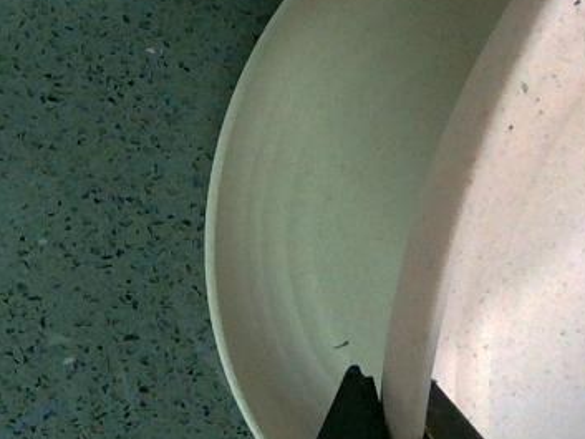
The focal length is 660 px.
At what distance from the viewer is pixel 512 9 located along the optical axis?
8.1 centimetres

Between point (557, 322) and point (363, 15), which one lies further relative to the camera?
point (363, 15)

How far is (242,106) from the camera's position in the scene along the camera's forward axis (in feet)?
0.554

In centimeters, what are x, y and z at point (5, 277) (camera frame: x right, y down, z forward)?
(-7.9, 1.6, 18.4)

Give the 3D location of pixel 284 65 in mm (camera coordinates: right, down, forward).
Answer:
(-2, -41, 177)

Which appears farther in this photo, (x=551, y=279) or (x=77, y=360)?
(x=77, y=360)

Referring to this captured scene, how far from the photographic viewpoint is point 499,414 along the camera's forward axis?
0.389ft

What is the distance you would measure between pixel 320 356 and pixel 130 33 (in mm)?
111

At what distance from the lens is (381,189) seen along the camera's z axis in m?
0.209

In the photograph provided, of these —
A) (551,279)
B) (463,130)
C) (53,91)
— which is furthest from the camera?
(53,91)

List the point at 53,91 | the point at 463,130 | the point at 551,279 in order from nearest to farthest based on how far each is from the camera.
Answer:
1. the point at 463,130
2. the point at 551,279
3. the point at 53,91

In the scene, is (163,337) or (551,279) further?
(163,337)

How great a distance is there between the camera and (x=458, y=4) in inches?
7.92

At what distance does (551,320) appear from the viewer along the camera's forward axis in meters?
0.120

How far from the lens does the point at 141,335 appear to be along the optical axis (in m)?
0.196

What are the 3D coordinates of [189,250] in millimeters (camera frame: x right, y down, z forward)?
(-30, 10, 198)

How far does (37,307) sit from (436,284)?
5.61 inches

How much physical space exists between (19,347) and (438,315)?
146 mm

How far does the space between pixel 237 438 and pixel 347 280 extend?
60 mm

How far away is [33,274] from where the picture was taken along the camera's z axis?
0.610 feet

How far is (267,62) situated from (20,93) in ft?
0.224

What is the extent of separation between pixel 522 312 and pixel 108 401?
128 millimetres

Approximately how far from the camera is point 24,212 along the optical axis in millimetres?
184
